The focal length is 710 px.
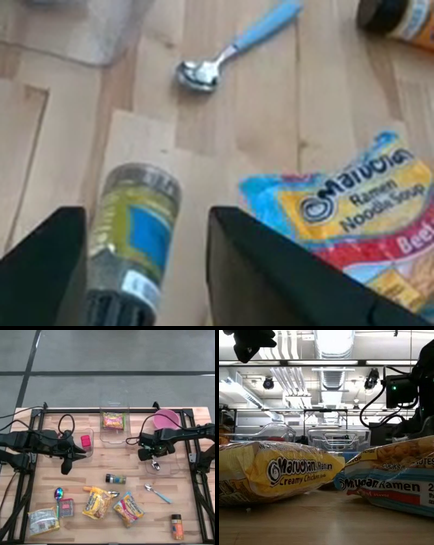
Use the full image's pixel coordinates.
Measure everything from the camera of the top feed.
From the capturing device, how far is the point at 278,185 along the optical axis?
431 millimetres

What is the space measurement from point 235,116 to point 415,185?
0.406ft

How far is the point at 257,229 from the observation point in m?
0.101

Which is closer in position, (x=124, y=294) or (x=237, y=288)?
(x=237, y=288)

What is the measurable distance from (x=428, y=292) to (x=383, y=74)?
0.728 feet

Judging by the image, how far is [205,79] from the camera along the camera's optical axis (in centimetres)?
50.1

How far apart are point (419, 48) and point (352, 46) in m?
0.067

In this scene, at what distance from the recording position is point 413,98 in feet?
1.914

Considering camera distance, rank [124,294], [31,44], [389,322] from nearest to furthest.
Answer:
[389,322]
[124,294]
[31,44]

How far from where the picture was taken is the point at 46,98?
44.9 centimetres

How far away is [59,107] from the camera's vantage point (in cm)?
44.9

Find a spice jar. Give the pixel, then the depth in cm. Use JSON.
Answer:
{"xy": [128, 255], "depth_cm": 35.4}

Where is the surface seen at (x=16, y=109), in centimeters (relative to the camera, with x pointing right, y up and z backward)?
(-12.8, 3.4, -43.5)

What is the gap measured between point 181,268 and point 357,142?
18.3cm

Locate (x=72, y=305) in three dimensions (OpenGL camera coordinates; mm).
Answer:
(-17, -16, -81)

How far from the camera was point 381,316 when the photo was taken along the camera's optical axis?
75mm

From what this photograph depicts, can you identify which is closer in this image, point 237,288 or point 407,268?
point 237,288

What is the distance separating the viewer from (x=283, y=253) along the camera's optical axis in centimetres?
9.1
